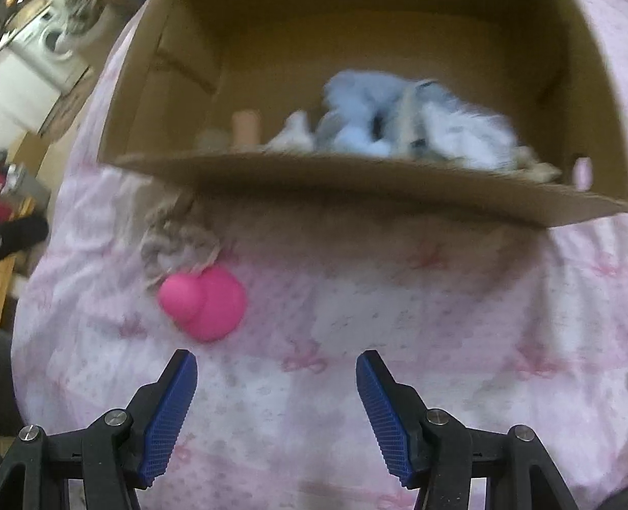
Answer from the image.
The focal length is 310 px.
est. distance the spot at pixel x=467, y=56 to the light-blue plush at x=352, y=111 (millimeters) ... 118
how much farther the spot at pixel x=467, y=56 is than the spot at pixel x=338, y=482 (millimeters) ... 65
the spot at pixel x=496, y=325 distance from lens (millimeters) ... 145
